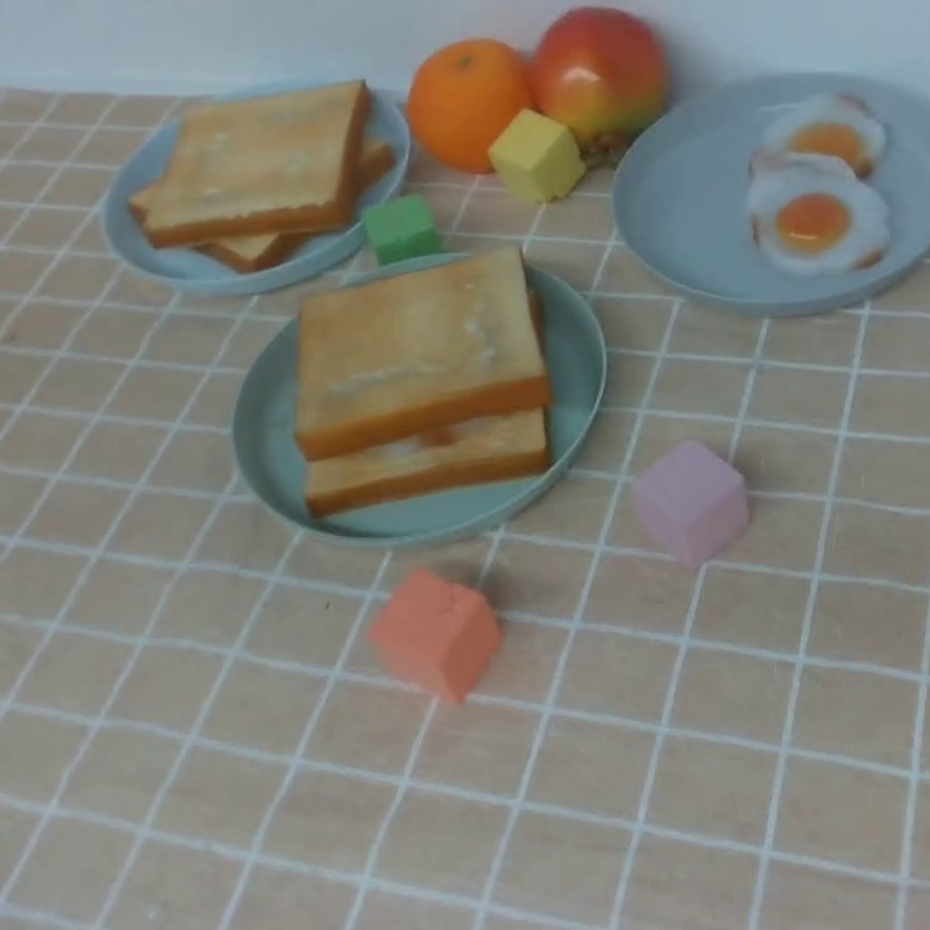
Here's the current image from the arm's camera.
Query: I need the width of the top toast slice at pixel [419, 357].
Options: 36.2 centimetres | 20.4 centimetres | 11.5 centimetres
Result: 11.5 centimetres
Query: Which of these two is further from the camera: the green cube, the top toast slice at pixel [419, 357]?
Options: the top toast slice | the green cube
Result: the green cube
